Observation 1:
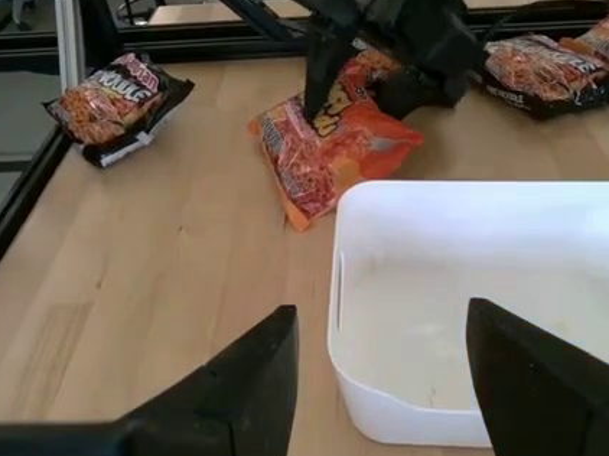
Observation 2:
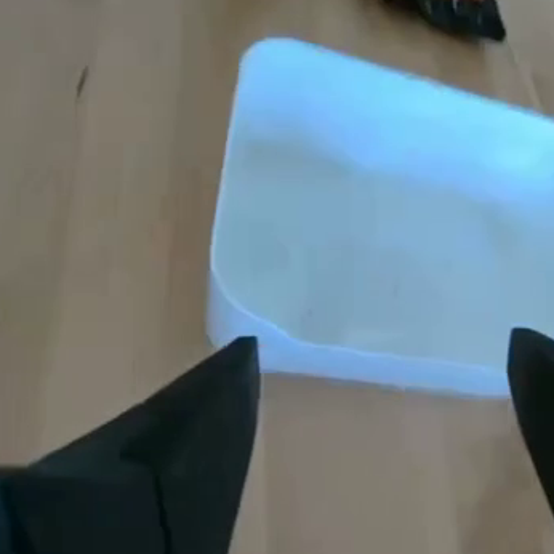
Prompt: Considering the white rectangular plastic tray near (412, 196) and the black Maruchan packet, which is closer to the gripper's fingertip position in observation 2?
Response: white rectangular plastic tray

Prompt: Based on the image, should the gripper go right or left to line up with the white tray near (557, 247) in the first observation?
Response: right

